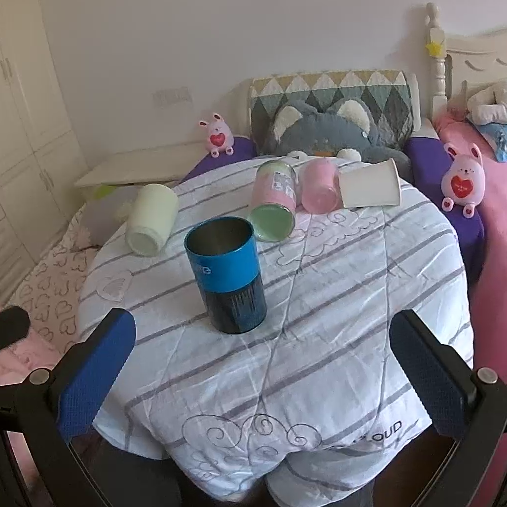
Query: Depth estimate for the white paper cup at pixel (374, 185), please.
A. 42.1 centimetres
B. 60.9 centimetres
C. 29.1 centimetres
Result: A
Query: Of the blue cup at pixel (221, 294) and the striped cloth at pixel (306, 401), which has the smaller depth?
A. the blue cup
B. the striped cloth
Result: B
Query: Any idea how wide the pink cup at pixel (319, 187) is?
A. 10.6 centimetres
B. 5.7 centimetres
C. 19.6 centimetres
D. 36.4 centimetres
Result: B
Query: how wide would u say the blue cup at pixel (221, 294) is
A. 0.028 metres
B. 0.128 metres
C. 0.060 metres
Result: C
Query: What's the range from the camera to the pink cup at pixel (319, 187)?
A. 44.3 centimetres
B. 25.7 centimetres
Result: A
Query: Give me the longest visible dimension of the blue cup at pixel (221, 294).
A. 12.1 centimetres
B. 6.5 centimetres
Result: A
